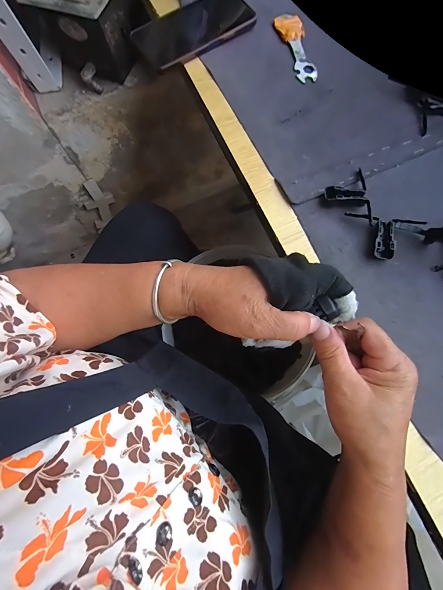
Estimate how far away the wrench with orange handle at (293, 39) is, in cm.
39.5
